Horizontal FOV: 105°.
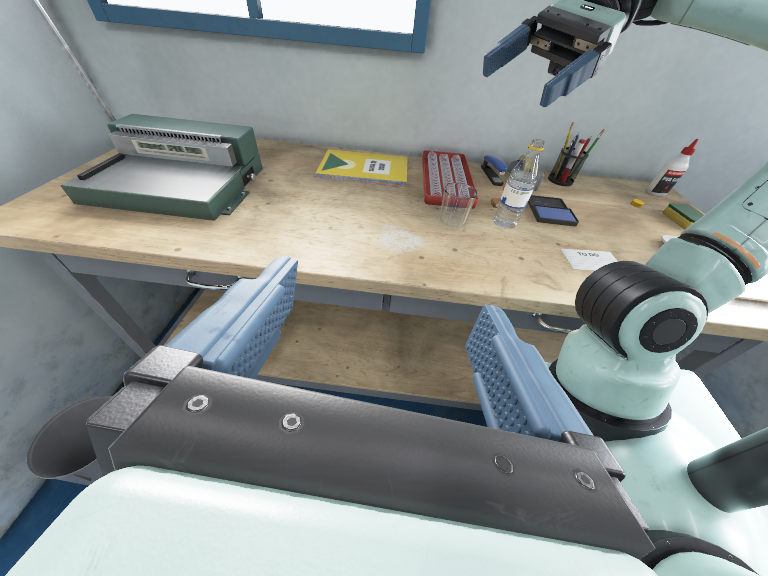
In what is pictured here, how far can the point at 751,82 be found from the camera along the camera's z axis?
2.772ft

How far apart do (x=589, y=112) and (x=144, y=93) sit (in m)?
1.503

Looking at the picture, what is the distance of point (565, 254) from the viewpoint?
71.8 centimetres

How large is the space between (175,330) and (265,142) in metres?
0.835

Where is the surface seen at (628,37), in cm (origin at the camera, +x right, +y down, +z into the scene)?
(66.8, -68.5, 80.6)

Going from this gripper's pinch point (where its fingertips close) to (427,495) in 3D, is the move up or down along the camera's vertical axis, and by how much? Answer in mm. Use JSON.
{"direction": "down", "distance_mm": 27}

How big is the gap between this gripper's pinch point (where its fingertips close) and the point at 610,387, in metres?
0.393

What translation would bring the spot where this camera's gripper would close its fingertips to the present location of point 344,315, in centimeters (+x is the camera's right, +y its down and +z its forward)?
(-17.9, 11.5, 117.1)

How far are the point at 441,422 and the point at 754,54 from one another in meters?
1.408

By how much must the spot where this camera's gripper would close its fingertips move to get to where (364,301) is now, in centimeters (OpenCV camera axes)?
(-5.1, 2.5, 59.4)

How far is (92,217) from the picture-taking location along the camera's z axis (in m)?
0.701

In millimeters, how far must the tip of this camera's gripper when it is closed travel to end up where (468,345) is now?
49

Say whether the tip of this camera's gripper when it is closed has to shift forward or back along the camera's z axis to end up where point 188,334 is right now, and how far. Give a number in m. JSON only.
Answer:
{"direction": "back", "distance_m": 0.070}

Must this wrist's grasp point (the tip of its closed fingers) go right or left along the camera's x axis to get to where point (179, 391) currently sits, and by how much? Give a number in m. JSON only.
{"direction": "left", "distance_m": 0.041}

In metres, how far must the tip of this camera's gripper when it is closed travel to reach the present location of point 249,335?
0.075

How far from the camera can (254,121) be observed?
1.064 m

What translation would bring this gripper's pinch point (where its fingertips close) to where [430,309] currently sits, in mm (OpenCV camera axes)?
(115, 45, 589)

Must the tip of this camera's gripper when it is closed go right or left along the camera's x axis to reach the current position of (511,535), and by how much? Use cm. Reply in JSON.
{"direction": "right", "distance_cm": 2.0}

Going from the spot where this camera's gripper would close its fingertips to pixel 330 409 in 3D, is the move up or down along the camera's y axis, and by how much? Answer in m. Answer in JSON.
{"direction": "down", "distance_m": 0.016}

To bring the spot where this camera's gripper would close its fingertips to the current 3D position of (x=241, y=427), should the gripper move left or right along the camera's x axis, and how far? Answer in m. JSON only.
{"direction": "left", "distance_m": 0.027}
